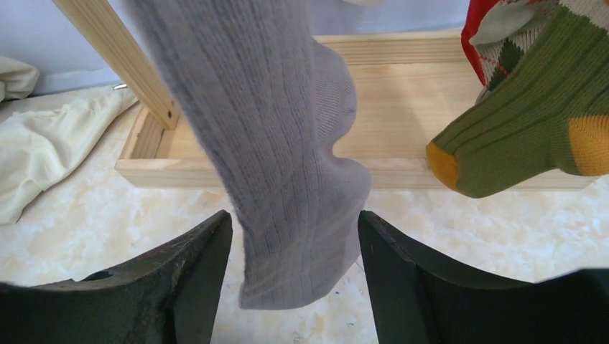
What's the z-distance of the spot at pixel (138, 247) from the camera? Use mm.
Roughly 386 mm
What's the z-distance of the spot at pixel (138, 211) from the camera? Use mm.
Roughly 411 mm
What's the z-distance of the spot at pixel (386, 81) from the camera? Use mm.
Roughly 477 mm
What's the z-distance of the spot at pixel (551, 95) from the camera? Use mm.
Roughly 191 mm
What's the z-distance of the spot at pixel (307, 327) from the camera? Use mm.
Roughly 324 mm
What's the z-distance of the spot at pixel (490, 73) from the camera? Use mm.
Roughly 227 mm
